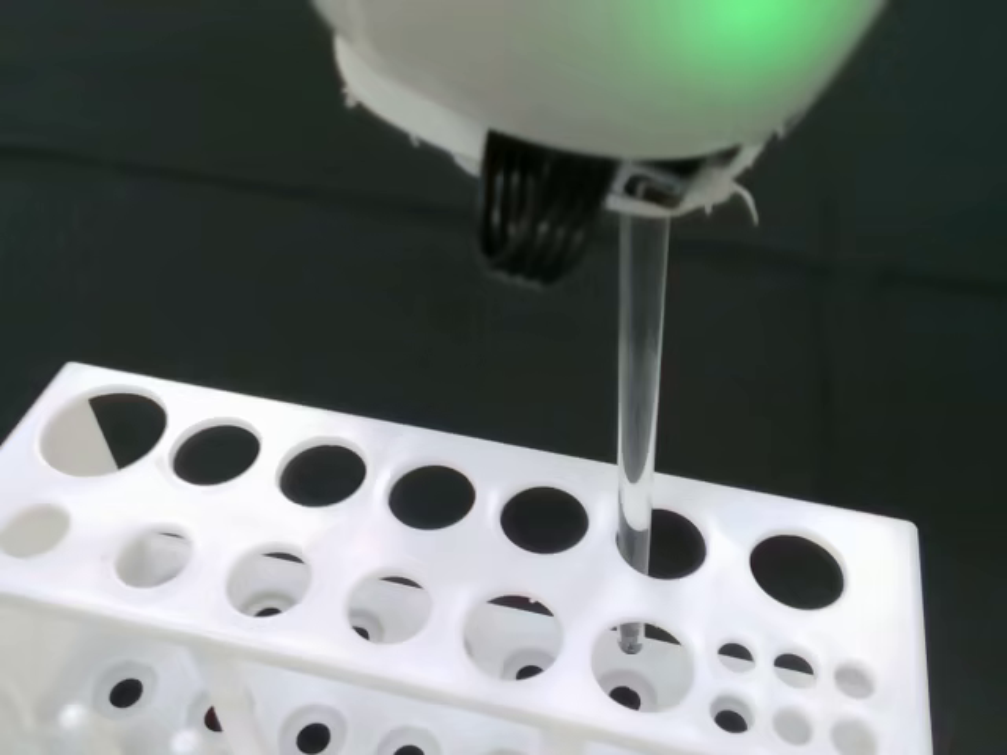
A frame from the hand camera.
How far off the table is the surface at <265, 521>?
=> 88 mm
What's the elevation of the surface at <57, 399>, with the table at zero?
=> 87 mm
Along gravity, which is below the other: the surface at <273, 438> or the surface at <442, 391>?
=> The surface at <442, 391>
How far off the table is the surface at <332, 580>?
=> 88 mm
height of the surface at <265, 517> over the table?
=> 88 mm
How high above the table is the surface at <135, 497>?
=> 88 mm
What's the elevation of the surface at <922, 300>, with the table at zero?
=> 0 mm
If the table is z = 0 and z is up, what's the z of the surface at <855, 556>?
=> 89 mm
